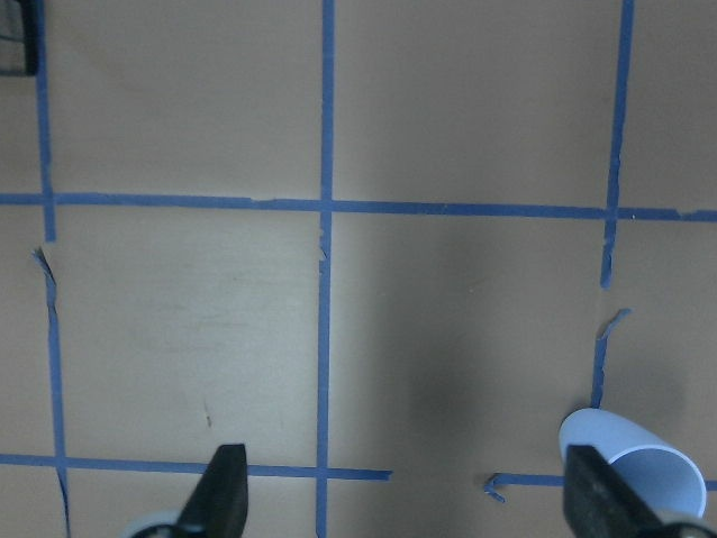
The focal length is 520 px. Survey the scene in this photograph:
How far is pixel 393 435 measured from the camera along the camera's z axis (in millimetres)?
463

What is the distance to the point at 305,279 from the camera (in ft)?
1.477

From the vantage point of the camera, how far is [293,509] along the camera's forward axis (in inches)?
18.64

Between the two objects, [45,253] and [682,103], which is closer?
[682,103]

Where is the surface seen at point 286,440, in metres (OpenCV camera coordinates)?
(-0.065, 0.154, 0.466)

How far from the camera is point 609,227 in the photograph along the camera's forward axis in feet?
1.434

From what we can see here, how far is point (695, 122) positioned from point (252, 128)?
14.40 inches

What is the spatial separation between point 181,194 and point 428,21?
25.0 centimetres

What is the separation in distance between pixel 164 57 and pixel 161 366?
0.264 metres

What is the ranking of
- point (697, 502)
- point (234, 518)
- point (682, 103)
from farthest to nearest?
point (682, 103)
point (697, 502)
point (234, 518)

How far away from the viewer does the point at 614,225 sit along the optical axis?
0.437 metres

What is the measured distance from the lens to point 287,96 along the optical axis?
0.434 m

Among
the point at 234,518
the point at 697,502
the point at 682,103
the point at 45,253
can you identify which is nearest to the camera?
the point at 234,518

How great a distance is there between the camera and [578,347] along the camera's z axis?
1.473 feet

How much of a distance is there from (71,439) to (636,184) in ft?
1.780

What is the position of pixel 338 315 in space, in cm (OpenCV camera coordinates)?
(-1.7, 4.0, 45.3)

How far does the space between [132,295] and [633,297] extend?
432 mm

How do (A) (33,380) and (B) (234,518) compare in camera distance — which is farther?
(A) (33,380)

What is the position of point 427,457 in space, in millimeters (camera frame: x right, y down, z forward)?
(62, 168, 464)

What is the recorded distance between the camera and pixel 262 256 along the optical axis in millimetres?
449

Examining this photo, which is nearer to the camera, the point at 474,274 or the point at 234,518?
the point at 234,518

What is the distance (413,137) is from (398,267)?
11.0cm

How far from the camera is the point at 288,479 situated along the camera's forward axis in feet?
1.543
